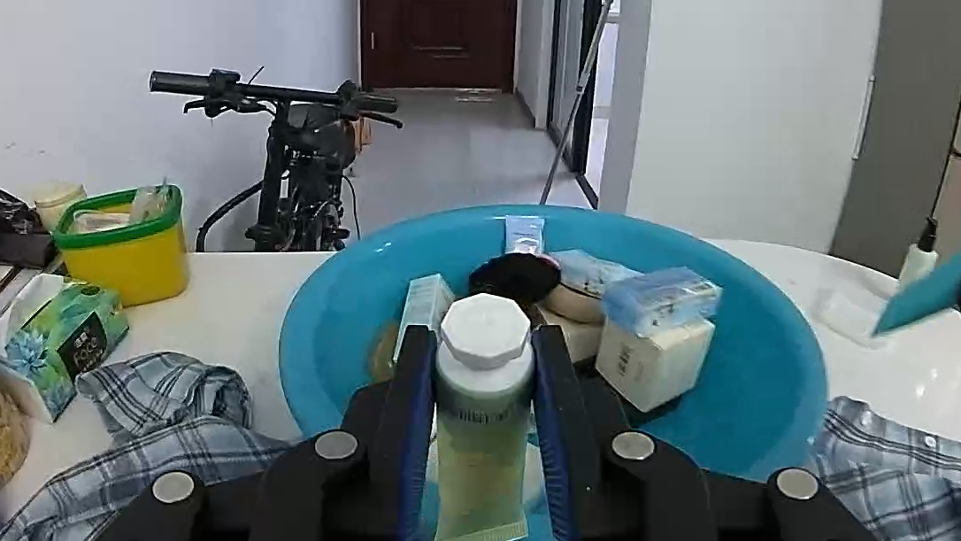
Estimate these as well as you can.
Q: Which is physically smaller: the yellow tub located at (130, 245), or the white cap located at (485, 328)?
A: The white cap.
Q: Judging by depth from the camera, is the blue basin located at (767, 409) farther or closer than the white cap located at (485, 328)?
A: Farther.
Q: Keeping the white cap located at (485, 328) where it is, which way must the tissue pack be moved to reach it, right or left?
A: Right.
Q: compared to the white cap located at (485, 328), is the yellow tub located at (130, 245) farther from or closer to the camera?
A: Farther.
